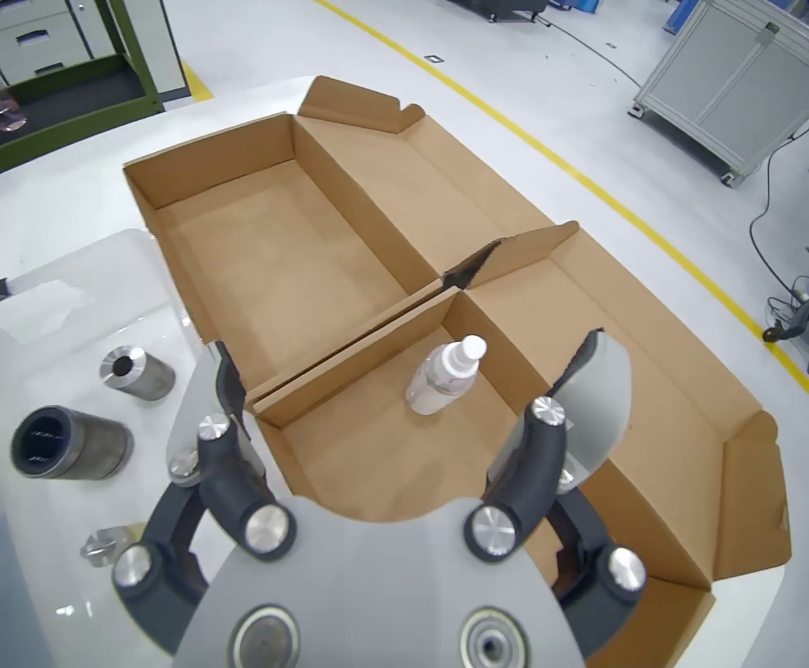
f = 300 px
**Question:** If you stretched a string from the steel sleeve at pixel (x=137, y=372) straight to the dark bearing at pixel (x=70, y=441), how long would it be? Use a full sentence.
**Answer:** The direct distance between the steel sleeve and the dark bearing works out to 6.5 centimetres.

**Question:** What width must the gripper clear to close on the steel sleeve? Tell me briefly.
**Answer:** In reality, the steel sleeve is 3.8 centimetres wide.

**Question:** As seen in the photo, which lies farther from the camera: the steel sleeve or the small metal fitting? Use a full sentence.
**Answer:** Comparing how far the steel sleeve and the small metal fitting are from the camera, the farther is the steel sleeve.

